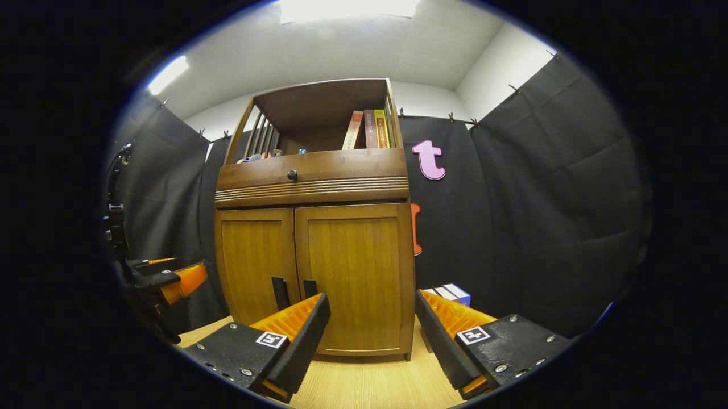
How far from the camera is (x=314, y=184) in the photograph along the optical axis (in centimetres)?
44.4

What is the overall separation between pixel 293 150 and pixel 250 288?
773 mm

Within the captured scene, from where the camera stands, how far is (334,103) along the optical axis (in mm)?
690

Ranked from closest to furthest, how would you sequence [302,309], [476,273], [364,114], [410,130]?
[302,309]
[364,114]
[476,273]
[410,130]

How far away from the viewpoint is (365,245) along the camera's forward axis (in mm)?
416

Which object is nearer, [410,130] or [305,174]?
[305,174]

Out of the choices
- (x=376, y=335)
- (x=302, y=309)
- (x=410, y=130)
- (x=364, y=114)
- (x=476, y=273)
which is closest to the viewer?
(x=302, y=309)

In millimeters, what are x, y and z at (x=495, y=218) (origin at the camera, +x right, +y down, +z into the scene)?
(750, 66, 854)

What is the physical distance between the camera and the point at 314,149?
0.865 m

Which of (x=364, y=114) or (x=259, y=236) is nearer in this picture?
(x=259, y=236)

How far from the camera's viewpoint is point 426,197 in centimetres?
92.0

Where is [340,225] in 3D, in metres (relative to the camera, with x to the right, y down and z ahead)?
(-0.058, 0.045, 0.424)

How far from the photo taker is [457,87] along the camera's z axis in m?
1.554

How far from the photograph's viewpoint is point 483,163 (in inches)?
37.39

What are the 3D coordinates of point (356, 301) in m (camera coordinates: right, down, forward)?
(-0.022, 0.258, 0.395)

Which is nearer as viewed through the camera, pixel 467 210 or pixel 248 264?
pixel 248 264

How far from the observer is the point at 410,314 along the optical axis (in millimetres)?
386

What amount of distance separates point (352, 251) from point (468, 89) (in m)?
2.262

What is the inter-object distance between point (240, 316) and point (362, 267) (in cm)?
47.5

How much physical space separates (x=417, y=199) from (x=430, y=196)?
7.7 centimetres

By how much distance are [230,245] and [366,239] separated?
0.407m

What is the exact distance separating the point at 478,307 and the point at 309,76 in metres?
2.837

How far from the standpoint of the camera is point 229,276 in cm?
41.0
